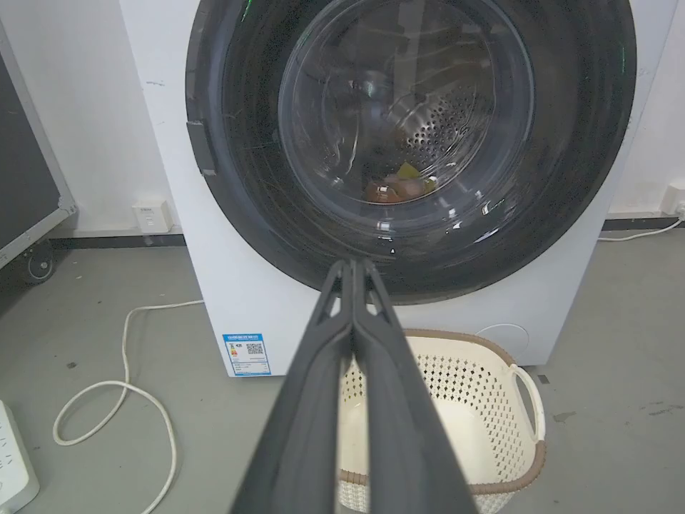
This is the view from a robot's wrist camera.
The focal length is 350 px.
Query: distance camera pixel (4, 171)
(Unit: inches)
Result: 34.0 in
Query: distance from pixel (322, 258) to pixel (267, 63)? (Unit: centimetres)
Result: 24.6 cm
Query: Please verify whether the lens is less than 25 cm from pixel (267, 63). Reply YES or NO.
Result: NO
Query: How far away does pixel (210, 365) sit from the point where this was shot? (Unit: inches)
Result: 29.4 in
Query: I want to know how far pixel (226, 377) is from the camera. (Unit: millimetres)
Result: 715 mm
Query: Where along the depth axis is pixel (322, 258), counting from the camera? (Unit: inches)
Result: 19.1 in
